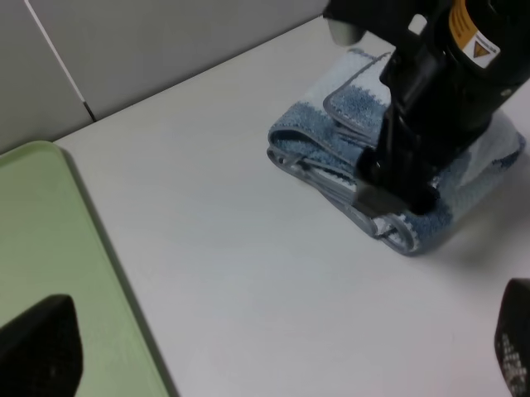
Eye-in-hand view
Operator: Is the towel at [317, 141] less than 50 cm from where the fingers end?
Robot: yes
